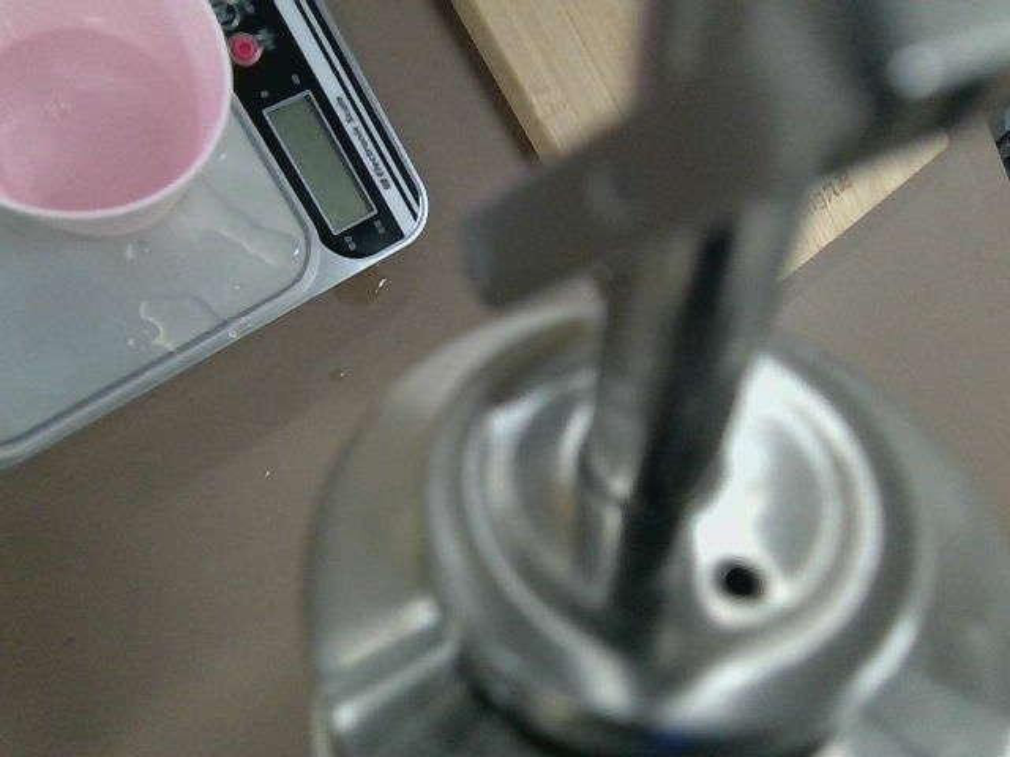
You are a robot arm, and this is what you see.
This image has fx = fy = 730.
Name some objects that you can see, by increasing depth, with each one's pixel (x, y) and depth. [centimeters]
1. pink plastic cup: [111, 109], 24.0 cm
2. electronic kitchen scale: [308, 186], 29.5 cm
3. wooden cutting board: [565, 68], 34.2 cm

